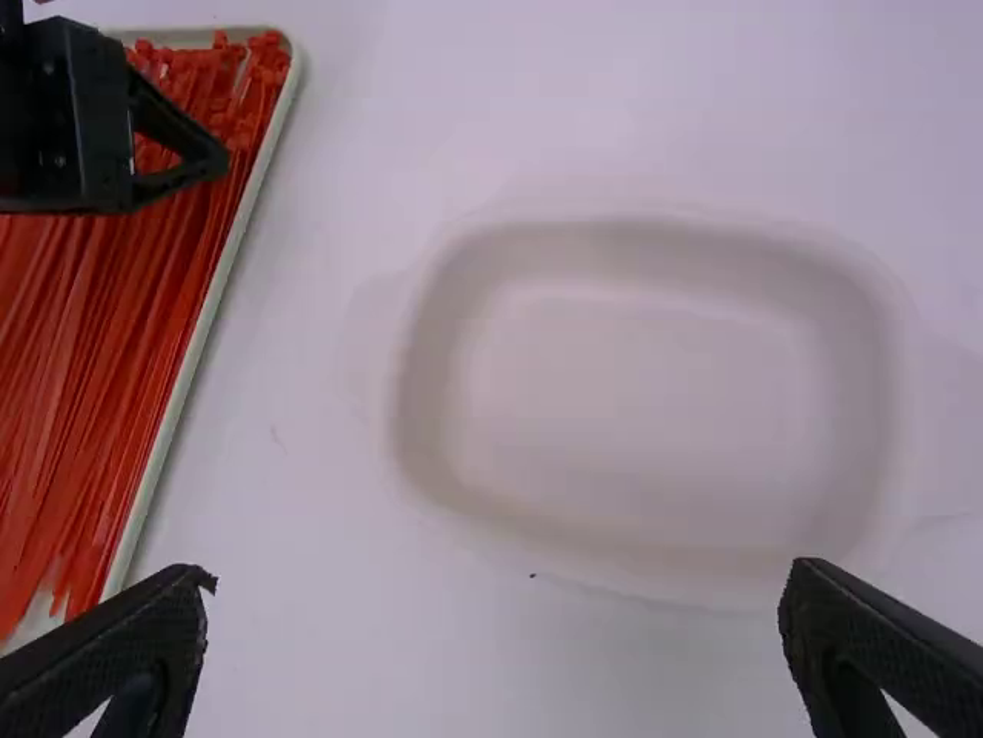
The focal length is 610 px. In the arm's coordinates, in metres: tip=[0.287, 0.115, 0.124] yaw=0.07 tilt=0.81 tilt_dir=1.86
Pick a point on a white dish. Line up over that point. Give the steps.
White dish: pixel (653, 406)
Going straight down, the gripper lands at: (579, 589)
Offset right in the image ≈ 0.032 m
Offset up in the image ≈ 0.074 m
Image right, in the arm's axes = (cos(yaw), sin(yaw)) = (cos(0.07), sin(0.07)) = (0.998, 0.070)
Image up, in the arm's axes = (-sin(yaw), cos(yaw)) = (-0.070, 0.998)
Move = offset right * image right + offset up * image up = 0.032 * (0.998, 0.070) + 0.074 * (-0.070, 0.998) = (0.027, 0.076) m
Goal = tip + move = (0.287, 0.115) + (0.027, 0.076) = (0.314, 0.191) m
Distance to move = sqrt(0.027^2 + 0.076^2) = 0.081 m
Lined up before moving (within 0.02 m)? 0.081 >= 0.02, so no
